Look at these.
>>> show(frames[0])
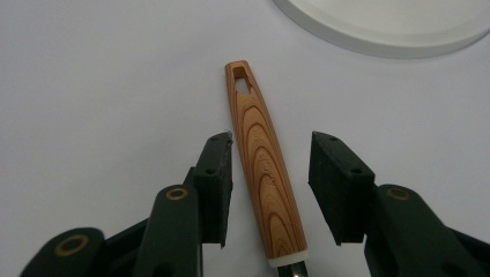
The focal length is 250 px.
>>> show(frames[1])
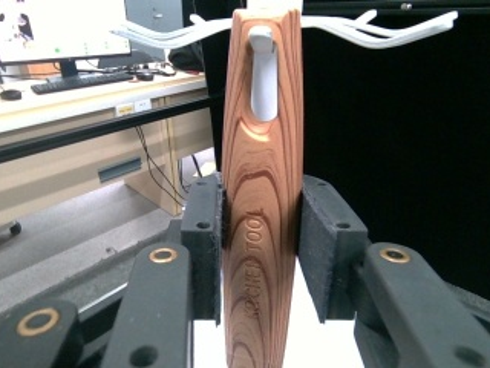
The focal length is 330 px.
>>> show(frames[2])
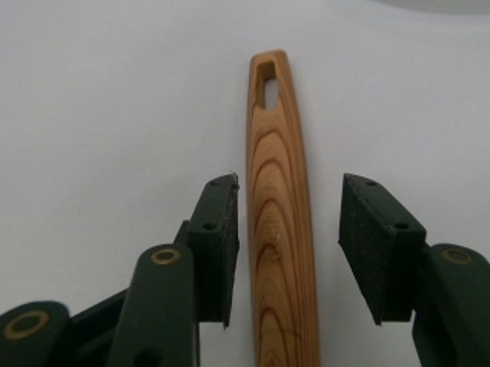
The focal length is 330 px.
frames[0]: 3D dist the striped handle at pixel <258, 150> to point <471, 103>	150 mm
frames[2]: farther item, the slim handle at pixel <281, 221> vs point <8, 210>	point <8, 210>
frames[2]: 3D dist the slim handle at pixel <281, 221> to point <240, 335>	52 mm
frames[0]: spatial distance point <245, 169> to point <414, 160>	104 mm
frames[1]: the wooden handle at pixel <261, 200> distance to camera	95 mm
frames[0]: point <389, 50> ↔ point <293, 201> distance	127 mm
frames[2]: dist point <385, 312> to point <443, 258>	18 mm
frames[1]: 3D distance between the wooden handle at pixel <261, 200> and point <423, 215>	1127 mm
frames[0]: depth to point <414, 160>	152 mm
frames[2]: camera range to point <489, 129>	126 mm
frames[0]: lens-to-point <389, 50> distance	171 mm
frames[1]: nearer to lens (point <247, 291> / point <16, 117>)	point <247, 291>
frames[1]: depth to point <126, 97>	1355 mm
